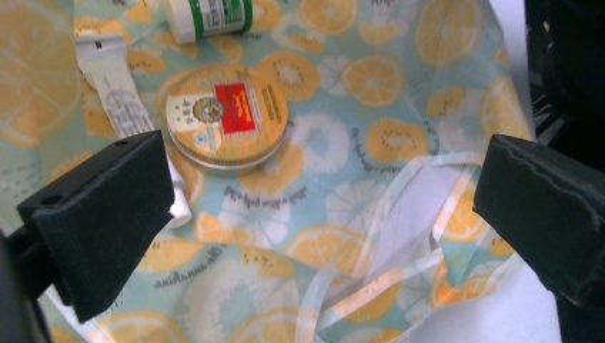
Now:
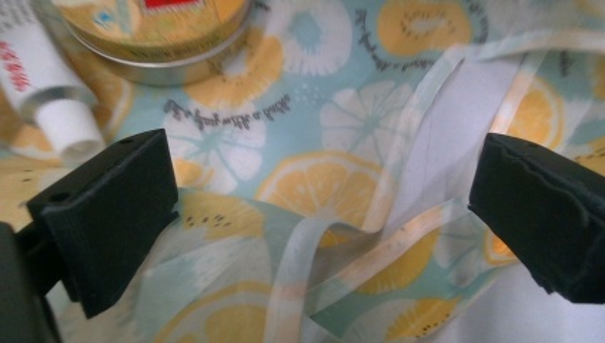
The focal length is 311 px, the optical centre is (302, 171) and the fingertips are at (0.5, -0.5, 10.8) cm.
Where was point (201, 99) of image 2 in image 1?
[249, 186]
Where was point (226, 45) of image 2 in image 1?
[269, 155]
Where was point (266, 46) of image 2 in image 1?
[291, 151]
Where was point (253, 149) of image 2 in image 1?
[281, 223]
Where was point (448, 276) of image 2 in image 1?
[405, 315]
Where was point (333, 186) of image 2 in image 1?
[334, 249]
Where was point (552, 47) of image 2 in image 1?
[479, 163]
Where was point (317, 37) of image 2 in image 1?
[325, 147]
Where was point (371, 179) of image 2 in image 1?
[358, 244]
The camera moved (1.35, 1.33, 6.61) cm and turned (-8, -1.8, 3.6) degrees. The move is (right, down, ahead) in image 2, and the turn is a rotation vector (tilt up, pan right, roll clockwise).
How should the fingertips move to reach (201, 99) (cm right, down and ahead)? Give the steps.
Same point in image 1: (249, 186)
Lens distortion: small
With the camera's turn undone = (249, 186) rotated by (8, 1.8, -3.6) degrees = (259, 146)
Disparity in x = 259 − 201 = 58 px
Pixels from centre = 259 − 302 = -43 px
Depth = (focal length × move right − pixels from centre × move ahead) ÷ disparity = (311 × 1.35 − (-43) × 6.61) ÷ 58 = (419.85 − (-284.23)) ÷ 58 = 704.08 ÷ 58 = 12.1 cm
Right of the camera = (x − centre x) × depth ÷ focal length = (201 − 302) × 12.1 ÷ 311 = -3.9 cm
Down from the camera = (y − centre y) × depth ÷ focal length = (99 − 171) × 12.1 ÷ 311 = -2.8 cm
Offset = (right, down, depth) − fingertips = (-3.9, -2.8, 12.1) − (0.5, -0.5, 10.8) = (-4.4, -2.3, 1.3) cm
Is that point where the fingertips would close? no
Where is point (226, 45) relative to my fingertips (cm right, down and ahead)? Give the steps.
Same point in image 1: (269, 155)
Lens distortion: small
With the camera's turn undone = (269, 155) rotated by (8, 1.8, -3.6) degrees = (276, 113)
Disparity in y = 113 − 45 = 68 px
Pixels from centre = 113 − 171 = -58 px
Depth = (focal length × move down − pixels from centre × move ahead) ÷ disparity = (311 × 1.33 − (-58) × 6.61) ÷ 68 = (413.63 − (-383.38)) ÷ 68 = 797.01 ÷ 68 = 11.7 cm
Right of the camera = (x − centre x) × depth ÷ focal length = (226 − 302) × 11.7 ÷ 311 = -2.9 cm
Down from the camera = (y − centre y) × depth ÷ focal length = (45 − 171) × 11.7 ÷ 311 = -4.7 cm
Offset = (right, down, depth) − fingertips = (-2.9, -4.7, 11.7) − (0.5, -0.5, 10.8) = (-3.4, -4.2, 0.9) cm
Is that point where the fingertips would close? no
